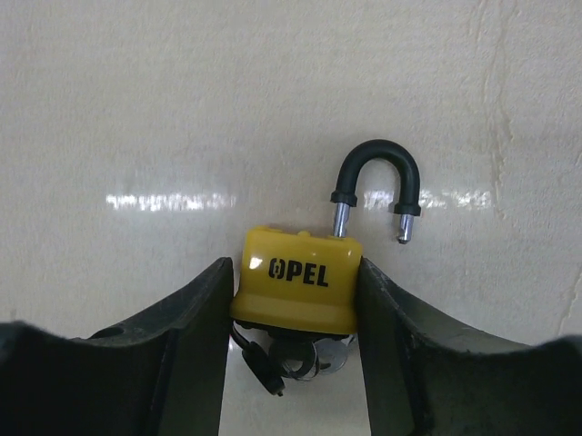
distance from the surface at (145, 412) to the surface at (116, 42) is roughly 15.5 centimetres
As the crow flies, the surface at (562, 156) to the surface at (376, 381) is 12.0 centimetres.
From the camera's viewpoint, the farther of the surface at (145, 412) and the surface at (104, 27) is the surface at (104, 27).
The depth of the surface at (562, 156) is 14.5 centimetres.
